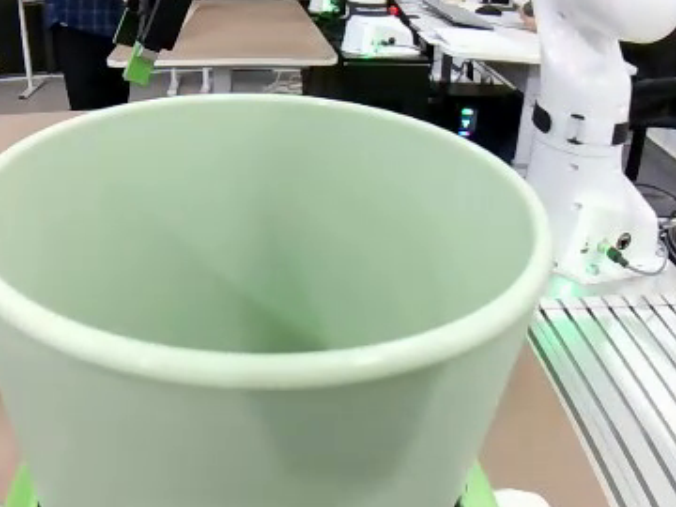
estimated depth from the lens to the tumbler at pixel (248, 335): 5.6 inches.
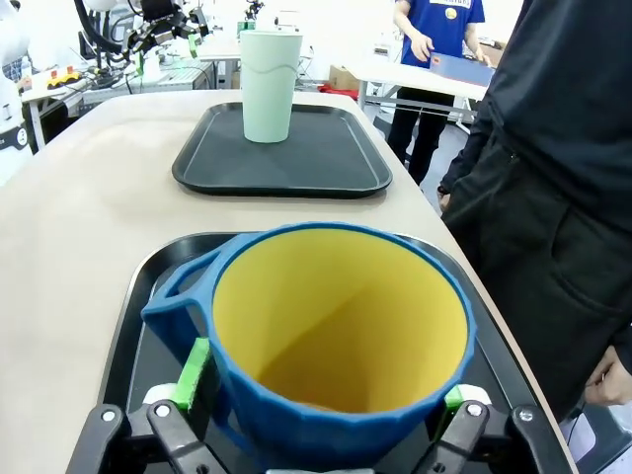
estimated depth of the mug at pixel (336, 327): 5.6 inches.
